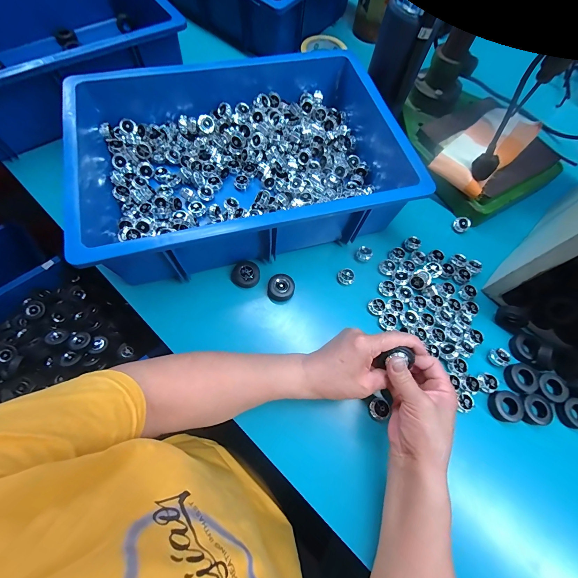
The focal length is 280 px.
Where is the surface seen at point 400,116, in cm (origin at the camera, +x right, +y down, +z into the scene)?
(21.5, -33.2, 54.1)

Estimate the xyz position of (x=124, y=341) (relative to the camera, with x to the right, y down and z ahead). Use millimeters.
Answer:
(-334, 106, 568)

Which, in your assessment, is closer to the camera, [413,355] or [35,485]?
[35,485]

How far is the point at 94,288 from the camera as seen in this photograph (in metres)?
0.620

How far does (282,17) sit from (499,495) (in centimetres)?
86.2

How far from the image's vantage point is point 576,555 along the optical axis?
0.320m

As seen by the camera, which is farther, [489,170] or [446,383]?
[489,170]

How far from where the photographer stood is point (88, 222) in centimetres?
40.3

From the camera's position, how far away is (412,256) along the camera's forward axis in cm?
44.8

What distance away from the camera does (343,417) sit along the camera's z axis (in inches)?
14.39

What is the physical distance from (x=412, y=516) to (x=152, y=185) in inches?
21.89

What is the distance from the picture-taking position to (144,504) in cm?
20.1

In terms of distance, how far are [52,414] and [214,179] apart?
377 millimetres

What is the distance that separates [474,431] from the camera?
1.201 ft

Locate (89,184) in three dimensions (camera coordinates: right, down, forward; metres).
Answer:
(-0.298, -0.155, 0.419)

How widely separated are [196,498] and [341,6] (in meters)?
1.052

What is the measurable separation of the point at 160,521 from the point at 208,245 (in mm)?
256

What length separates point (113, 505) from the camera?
0.187 meters

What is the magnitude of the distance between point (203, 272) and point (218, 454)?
0.271 metres

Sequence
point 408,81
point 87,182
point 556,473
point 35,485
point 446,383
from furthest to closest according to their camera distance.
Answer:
point 408,81 > point 87,182 > point 556,473 > point 446,383 > point 35,485

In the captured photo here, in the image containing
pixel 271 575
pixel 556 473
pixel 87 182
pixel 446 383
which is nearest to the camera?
pixel 271 575

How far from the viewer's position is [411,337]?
0.312 meters
